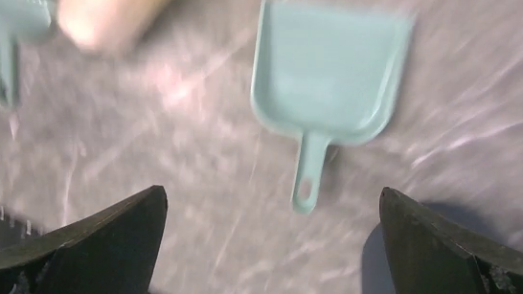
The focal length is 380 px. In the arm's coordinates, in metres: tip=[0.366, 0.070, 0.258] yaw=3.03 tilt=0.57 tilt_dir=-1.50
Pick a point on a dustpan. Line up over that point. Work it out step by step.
Dustpan: at (330, 76)
Spot straight below the gripper: (312, 91)
Error right in the image: about 0.018 m
Error up in the image: about 0.016 m
Image right, in the arm's axes = (cos(yaw), sin(yaw)) = (cos(3.03), sin(3.03)) = (-0.994, 0.111)
Image up, in the arm's axes = (-sin(yaw), cos(yaw)) = (-0.111, -0.994)
Move = error right * image right + error up * image up = 0.018 * (-0.994, 0.111) + 0.016 * (-0.111, -0.994) = (-0.020, -0.014) m
Goal = tip + move = (0.366, 0.070) + (-0.020, -0.014) = (0.346, 0.056) m
Distance to move = sqrt((-0.020)^2 + (-0.014)^2) = 0.024 m
Lined up before moving (within 0.02 m)? 0.024 >= 0.02, so no
